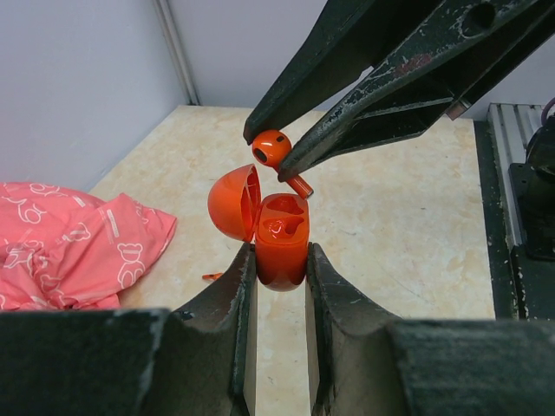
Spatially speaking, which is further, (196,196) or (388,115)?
(196,196)

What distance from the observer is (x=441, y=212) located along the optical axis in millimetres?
512

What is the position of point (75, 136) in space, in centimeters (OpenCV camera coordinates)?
(-39.3, -13.7, 63.8)

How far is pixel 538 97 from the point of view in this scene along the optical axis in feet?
2.19

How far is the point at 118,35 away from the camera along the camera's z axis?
0.70m

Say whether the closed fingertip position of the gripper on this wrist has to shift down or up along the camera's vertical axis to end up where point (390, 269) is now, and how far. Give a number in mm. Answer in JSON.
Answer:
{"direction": "down", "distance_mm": 63}

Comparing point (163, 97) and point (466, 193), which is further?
point (163, 97)

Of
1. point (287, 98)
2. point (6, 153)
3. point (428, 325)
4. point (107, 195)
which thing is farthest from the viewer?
point (107, 195)

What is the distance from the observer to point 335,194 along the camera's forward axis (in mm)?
570

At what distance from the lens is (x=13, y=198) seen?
1.587ft

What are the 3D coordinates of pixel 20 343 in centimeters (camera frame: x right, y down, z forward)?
(-2.6, 1.3, 3.3)

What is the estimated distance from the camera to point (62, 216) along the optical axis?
485mm

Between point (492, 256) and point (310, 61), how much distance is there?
456mm

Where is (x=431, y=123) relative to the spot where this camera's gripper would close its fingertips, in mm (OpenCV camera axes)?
(67, -58, 3)

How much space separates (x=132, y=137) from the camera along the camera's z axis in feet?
2.53

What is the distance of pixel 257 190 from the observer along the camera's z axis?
0.479 ft

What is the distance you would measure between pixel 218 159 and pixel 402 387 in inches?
26.86

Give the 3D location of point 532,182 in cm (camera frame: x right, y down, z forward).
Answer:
(35.2, -3.7, 47.1)

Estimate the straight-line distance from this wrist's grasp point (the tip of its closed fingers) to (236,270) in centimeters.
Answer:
4.2

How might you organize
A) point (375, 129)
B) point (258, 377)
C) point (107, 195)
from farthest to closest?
point (107, 195)
point (258, 377)
point (375, 129)

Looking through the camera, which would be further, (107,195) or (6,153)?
(107,195)

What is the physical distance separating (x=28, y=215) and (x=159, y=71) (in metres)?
0.49

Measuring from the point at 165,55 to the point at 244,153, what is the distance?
1.207ft

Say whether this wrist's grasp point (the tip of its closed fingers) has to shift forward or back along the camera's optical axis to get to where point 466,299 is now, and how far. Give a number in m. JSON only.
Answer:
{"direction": "forward", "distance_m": 0.258}

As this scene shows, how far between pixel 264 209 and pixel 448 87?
90 millimetres

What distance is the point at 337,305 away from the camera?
8.3 centimetres

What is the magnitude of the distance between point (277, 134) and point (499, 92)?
29.27 inches
